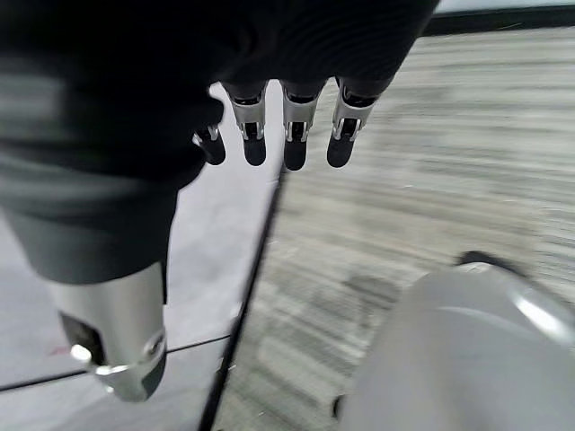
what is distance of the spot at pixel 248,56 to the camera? about 2.6 inches
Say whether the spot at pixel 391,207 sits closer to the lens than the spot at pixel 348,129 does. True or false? false
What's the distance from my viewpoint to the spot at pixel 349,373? about 24.1 inches
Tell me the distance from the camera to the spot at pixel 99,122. about 1.8 inches
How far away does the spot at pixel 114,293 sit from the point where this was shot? about 2.4 inches
